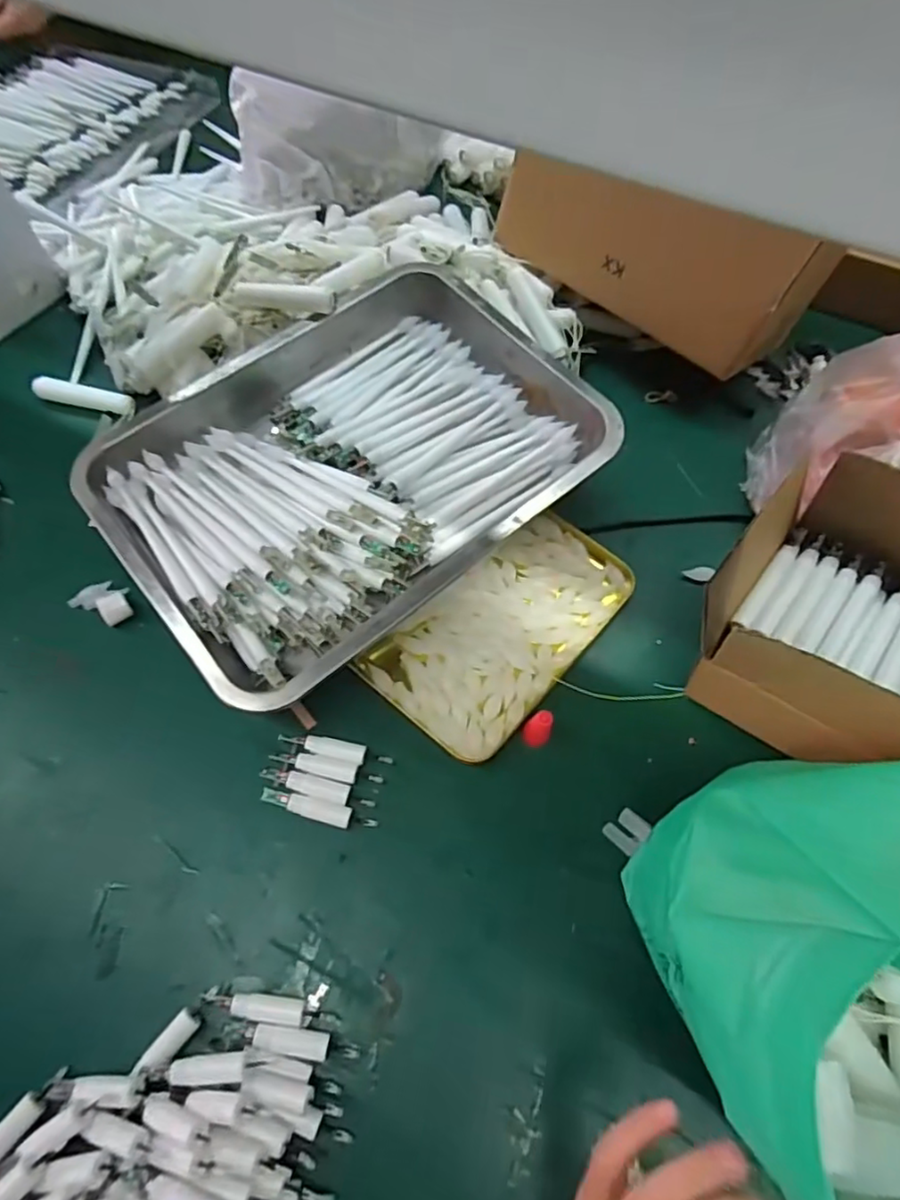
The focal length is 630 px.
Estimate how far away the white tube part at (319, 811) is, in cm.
40.7
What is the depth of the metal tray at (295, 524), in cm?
50.1
